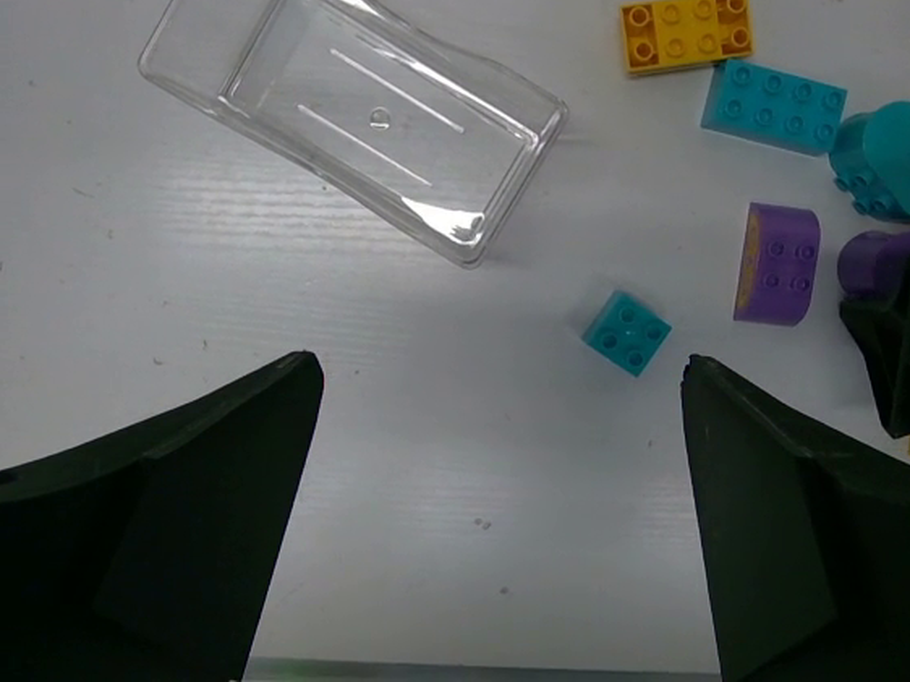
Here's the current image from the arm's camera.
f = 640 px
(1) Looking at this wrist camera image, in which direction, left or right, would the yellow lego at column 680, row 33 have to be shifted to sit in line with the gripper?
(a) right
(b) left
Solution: (b)
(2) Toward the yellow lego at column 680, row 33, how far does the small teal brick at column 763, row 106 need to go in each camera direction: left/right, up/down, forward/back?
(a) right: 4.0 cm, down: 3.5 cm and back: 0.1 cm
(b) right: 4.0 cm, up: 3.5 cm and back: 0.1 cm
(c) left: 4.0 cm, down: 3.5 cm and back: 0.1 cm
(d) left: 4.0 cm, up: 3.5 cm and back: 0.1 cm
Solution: (d)
